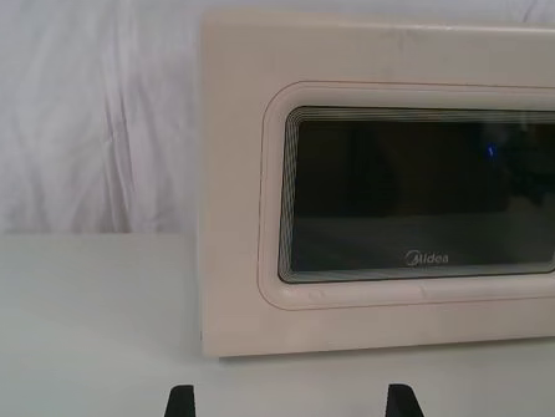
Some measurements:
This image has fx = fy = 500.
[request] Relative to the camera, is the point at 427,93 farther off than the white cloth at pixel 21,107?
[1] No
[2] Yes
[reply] 1
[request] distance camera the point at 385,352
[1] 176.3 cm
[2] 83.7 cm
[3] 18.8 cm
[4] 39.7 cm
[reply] 4
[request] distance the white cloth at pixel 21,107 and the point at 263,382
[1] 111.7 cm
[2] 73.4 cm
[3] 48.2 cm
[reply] 3
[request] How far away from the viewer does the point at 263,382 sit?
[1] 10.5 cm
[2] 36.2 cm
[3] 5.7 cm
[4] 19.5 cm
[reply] 2
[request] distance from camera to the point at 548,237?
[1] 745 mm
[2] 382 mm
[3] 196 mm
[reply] 2
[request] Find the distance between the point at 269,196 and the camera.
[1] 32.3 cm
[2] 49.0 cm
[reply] 1
